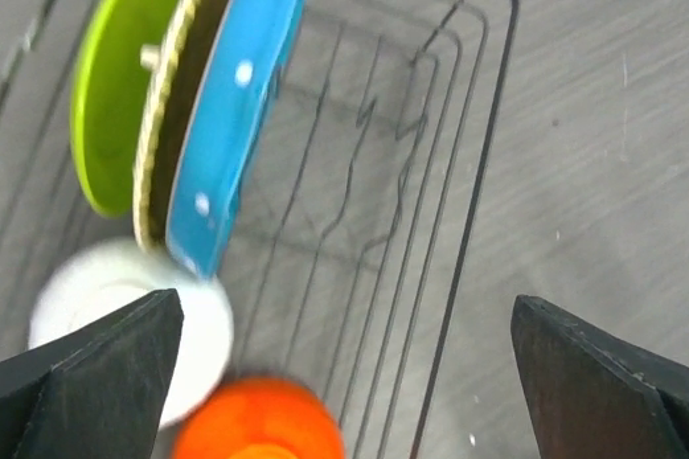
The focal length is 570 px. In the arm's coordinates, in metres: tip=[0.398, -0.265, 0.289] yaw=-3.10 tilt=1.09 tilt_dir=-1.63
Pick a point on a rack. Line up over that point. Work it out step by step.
Rack: pixel (344, 255)
Where the gripper would land: (272, 332)
Error right in the picture ≈ 0.050 m
Error up in the picture ≈ 0.056 m
Picture right, in the arm's axes = (cos(yaw), sin(yaw)) = (cos(-3.10), sin(-3.10)) = (-0.999, -0.042)
Picture up, in the arm's axes = (-sin(yaw), cos(yaw)) = (0.042, -0.999)
Move = error right × picture right + error up × picture up = 0.050 × (-0.999, -0.042) + 0.056 × (0.042, -0.999) = (-0.048, -0.058) m
New position = tip + move = (0.398, -0.265) + (-0.048, -0.058) = (0.350, -0.323) m
Distance to move = √((-0.048)² + (-0.058)²) = 0.075 m
Lined up before the move (within 0.02 m)? 0.075 ≥ 0.02, so no
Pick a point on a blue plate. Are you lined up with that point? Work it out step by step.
Blue plate: pixel (266, 4)
Where the gripper would land: (272, 332)
Error right in the picture ≈ -0.021 m
Error up in the picture ≈ 0.122 m
Picture right, in the arm's axes = (cos(yaw), sin(yaw)) = (cos(-3.10), sin(-3.10)) = (-0.999, -0.042)
Picture up, in the arm's axes = (-sin(yaw), cos(yaw)) = (0.042, -0.999)
Move = error right × picture right + error up × picture up = -0.021 × (-0.999, -0.042) + 0.122 × (0.042, -0.999) = (0.026, -0.121) m
New position = tip + move = (0.398, -0.265) + (0.026, -0.121) = (0.424, -0.386) m
Distance to move = √(0.026² + (-0.121)²) = 0.124 m
Lined up (within 0.02 m)? 0.124 ≥ 0.02, so no
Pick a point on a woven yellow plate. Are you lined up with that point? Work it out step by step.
Woven yellow plate: pixel (180, 58)
Where the gripper would land: (272, 332)
Error right in the picture ≈ -0.054 m
Error up in the picture ≈ 0.105 m
Picture right, in the arm's axes = (cos(yaw), sin(yaw)) = (cos(-3.10), sin(-3.10)) = (-0.999, -0.042)
Picture up, in the arm's axes = (-sin(yaw), cos(yaw)) = (0.042, -0.999)
Move = error right × picture right + error up × picture up = -0.054 × (-0.999, -0.042) + 0.105 × (0.042, -0.999) = (0.058, -0.103) m
New position = tip + move = (0.398, -0.265) + (0.058, -0.103) = (0.456, -0.368) m
Distance to move = √(0.058² + (-0.103)²) = 0.118 m
Lined up (within 0.02 m)? 0.118 ≥ 0.02, so no
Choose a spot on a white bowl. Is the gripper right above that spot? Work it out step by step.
White bowl: pixel (110, 273)
Where the gripper would land: (272, 332)
Error right in the picture ≈ -0.095 m
Error up in the picture ≈ 0.028 m
Picture right, in the arm's axes = (cos(yaw), sin(yaw)) = (cos(-3.10), sin(-3.10)) = (-0.999, -0.042)
Picture up, in the arm's axes = (-sin(yaw), cos(yaw)) = (0.042, -0.999)
Move = error right × picture right + error up × picture up = -0.095 × (-0.999, -0.042) + 0.028 × (0.042, -0.999) = (0.096, -0.024) m
New position = tip + move = (0.398, -0.265) + (0.096, -0.024) = (0.494, -0.289) m
Distance to move = √(0.096² + (-0.024)²) = 0.099 m
Lined up (within 0.02 m)? 0.099 ≥ 0.02, so no
